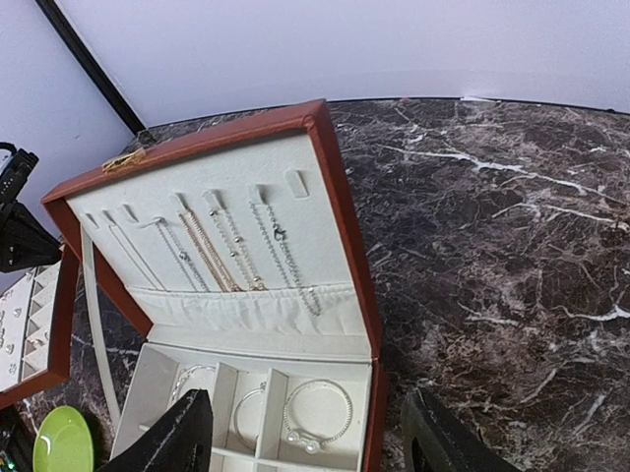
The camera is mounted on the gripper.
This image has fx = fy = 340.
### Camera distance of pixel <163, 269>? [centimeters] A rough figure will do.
25 cm.

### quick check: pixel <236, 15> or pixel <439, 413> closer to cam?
Pixel <439, 413>.

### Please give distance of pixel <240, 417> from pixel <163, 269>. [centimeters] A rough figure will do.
15 cm.

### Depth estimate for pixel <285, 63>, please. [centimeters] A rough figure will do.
55 cm.

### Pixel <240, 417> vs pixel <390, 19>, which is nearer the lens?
Pixel <240, 417>.

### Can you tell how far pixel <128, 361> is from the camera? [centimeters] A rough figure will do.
37 cm.

